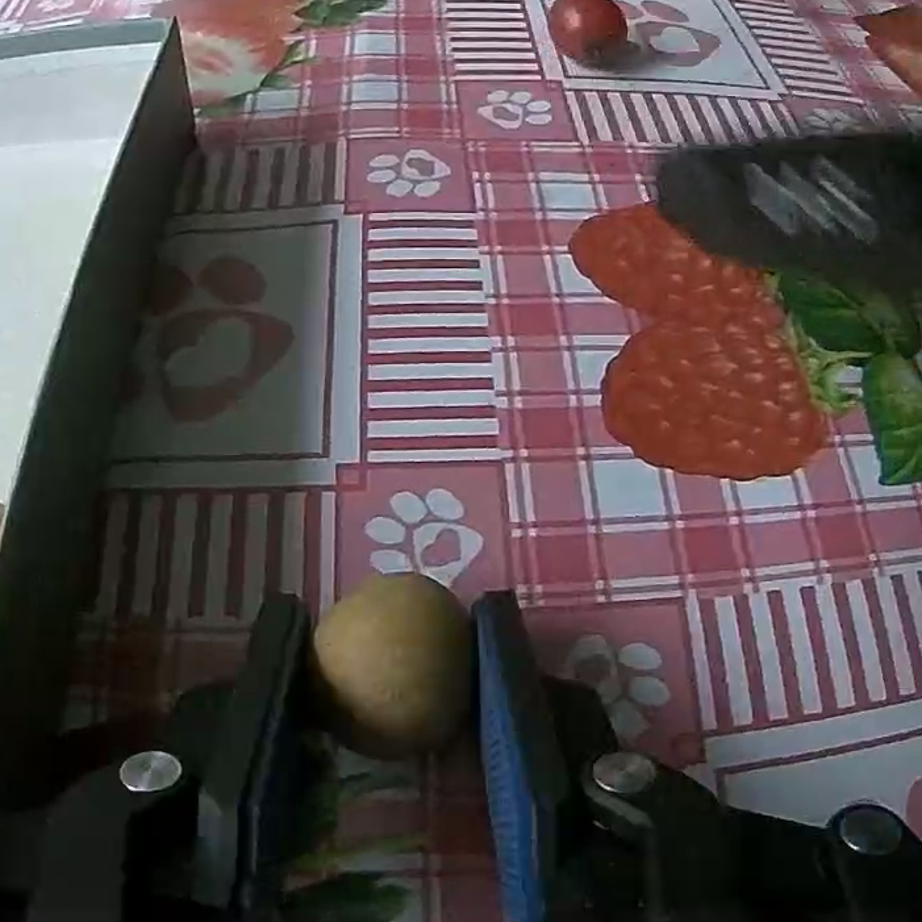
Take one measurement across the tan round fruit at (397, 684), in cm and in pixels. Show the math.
Physical size ≈ 2.6 cm
Edge pixels: (385, 574), (405, 756)
Apparent size = √((405 - 385)² + (756 - 574)²) = 183 px
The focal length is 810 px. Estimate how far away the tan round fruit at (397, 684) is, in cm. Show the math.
Depth = focal length × physical size / apparent size = 810 × 2.6 / 183 = 11.5 cm
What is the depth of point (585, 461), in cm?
14.7
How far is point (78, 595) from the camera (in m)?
0.131
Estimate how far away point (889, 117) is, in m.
0.209
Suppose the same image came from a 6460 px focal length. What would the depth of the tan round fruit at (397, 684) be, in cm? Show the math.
Depth = focal length × physical size / apparent size = 6460 × 2.6 / 183 = 91.8 cm
